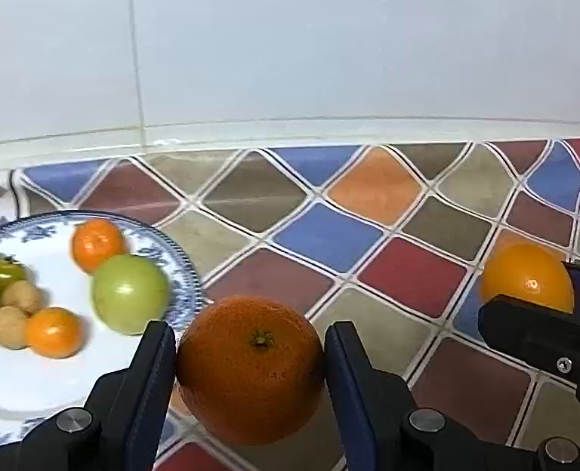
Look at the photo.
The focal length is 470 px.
The picture puts the dark orange at pixel (x=251, y=367) at a depth of 105 mm.
Between the spot at (x=0, y=133) and the spot at (x=310, y=453), the distance is 360 mm.
Judging by eye, the spot at (x=94, y=224) is 301 mm from the camera.
Measured from the camera, the diamond-patterned cloth at pixel (x=331, y=232) is 373 mm away.
In this image, the depth of the spot at (x=498, y=25) is roughly 377 mm.
The distance from the camera to the spot at (x=292, y=394) is 106 mm.
